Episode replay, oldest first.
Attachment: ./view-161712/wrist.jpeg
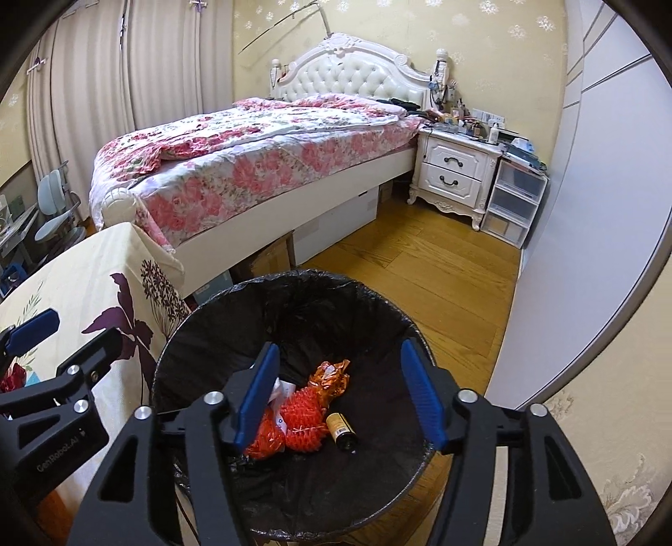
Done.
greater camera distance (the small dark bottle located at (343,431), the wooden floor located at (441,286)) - The wooden floor
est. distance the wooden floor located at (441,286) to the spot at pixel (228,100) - 311.6 centimeters
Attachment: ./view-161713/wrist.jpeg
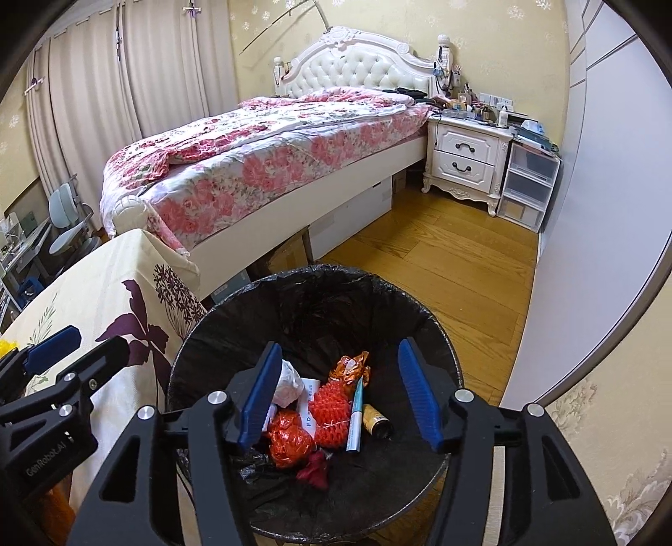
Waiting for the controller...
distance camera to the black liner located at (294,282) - 28.8 centimeters
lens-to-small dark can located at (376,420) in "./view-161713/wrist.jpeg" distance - 22.9 centimeters
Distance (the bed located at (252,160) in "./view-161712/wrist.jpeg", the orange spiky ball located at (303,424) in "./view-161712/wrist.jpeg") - 69.5 centimeters
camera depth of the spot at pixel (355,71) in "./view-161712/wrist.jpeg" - 161.9 centimeters
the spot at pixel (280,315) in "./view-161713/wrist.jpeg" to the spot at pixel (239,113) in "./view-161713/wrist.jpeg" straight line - 217.7 centimeters
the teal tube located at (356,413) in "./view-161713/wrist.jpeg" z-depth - 24.5 centimeters
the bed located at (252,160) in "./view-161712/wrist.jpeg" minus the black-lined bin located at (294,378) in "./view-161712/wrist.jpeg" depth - 34.9 centimeters
